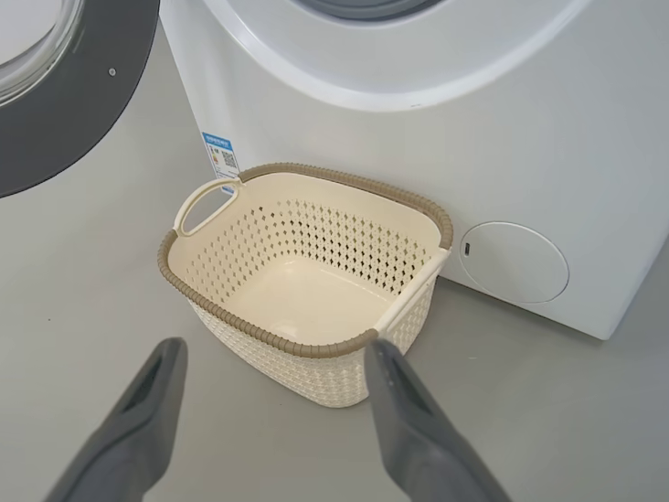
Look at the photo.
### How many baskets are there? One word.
One

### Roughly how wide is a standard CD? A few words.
About 12 centimetres

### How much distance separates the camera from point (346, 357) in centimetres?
32.6 cm.

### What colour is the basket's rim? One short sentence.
The basket's rim is brown.

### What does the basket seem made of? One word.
Plastic

